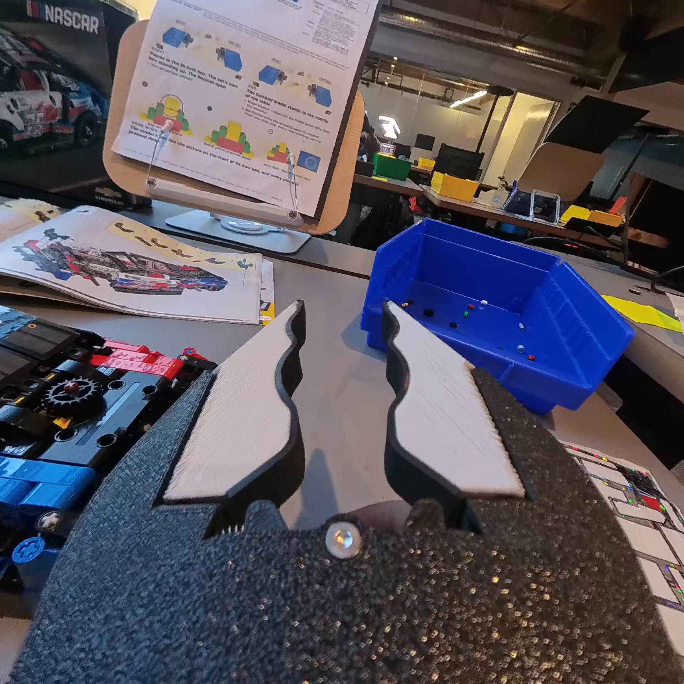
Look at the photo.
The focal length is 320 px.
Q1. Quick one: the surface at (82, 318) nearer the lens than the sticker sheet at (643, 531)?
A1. no

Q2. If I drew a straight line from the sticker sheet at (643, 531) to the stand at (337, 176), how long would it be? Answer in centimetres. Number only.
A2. 50.3

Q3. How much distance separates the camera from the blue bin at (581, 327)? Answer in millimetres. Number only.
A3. 309

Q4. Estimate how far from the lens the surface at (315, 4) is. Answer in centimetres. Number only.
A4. 48.7

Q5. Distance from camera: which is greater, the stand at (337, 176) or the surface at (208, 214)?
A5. surface at (208, 214)

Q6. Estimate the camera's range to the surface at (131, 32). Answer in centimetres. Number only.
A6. 42.4

